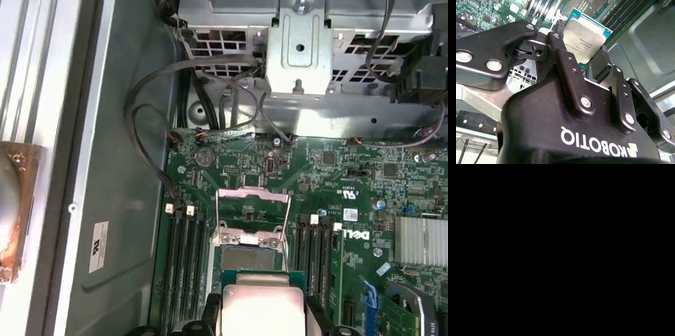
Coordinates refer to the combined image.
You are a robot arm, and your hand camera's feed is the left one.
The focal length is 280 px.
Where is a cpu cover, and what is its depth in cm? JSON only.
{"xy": [253, 192], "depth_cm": 22.6}
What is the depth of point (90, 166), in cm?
14.1
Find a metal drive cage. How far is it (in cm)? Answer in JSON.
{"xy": [301, 49], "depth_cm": 20.9}
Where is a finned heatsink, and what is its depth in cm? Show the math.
Position in the image: (420, 240)
Endpoints: (420, 265), (422, 218)
Span in pixels = sqrt((422 - 420)**2 + (265 - 218)**2) = 47 px
Real span ~ 4.1 cm
Distance from the camera = focal length * real span / span in pixels = 280 * 4.1 / 47 = 24.4 cm
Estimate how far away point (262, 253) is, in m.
0.264
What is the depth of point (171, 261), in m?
0.272
